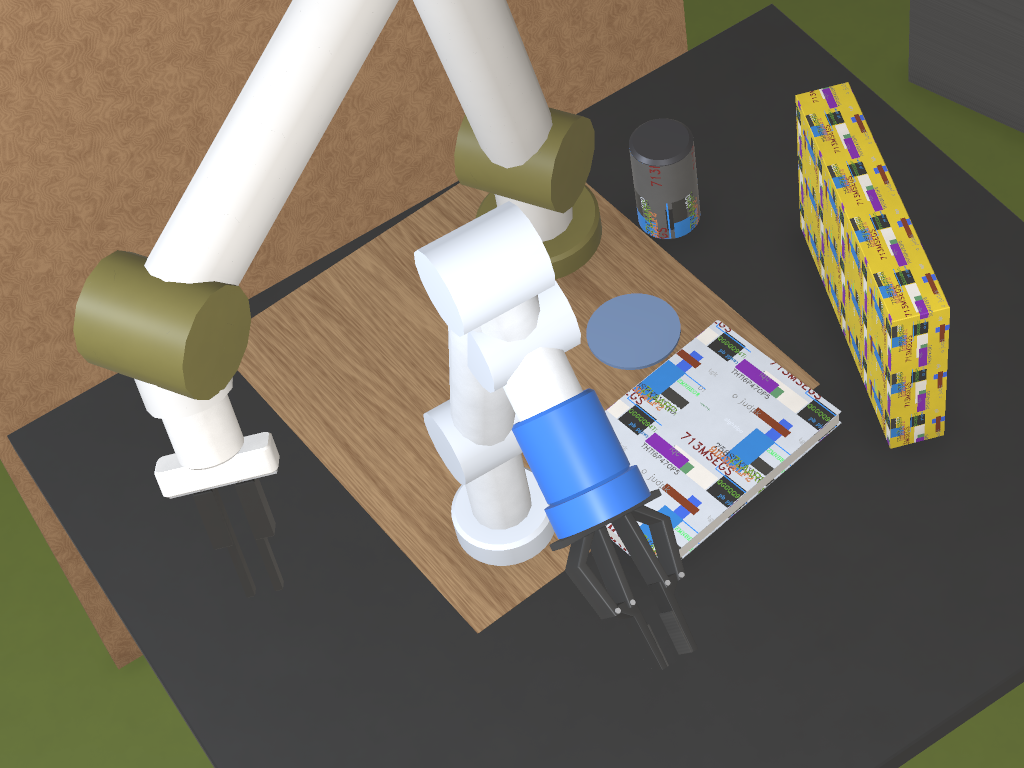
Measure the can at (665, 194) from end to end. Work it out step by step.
Actual size ≈ 13.2 cm
Endpoints: (658, 119), (670, 239)
Apparent size = √((670 - 658)² + (239 - 119)²) = 121 px
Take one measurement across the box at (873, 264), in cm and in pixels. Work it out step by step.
Actual size ≈ 35.6 cm
Endpoints: (804, 93), (943, 434)
Apparent size = √((943 - 804)² + (434 - 93)²) = 368 px
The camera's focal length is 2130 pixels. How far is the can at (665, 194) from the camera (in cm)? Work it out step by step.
Depth = focal length · actual size / apparent size = 2130 · 13.2 / 121 = 232.4 cm
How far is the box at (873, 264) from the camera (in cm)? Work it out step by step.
Depth = focal length · actual size / apparent size = 2130 · 35.6 / 368 = 206.1 cm
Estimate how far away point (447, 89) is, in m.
2.549
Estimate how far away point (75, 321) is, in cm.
176.7
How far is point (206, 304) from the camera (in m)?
1.736
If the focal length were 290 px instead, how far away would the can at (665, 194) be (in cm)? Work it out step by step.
Depth = focal length · actual size / apparent size = 290 · 13.2 / 121 = 31.6 cm
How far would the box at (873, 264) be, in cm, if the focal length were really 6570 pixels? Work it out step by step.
Depth = focal length · actual size / apparent size = 6570 · 35.6 / 368 = 635.6 cm
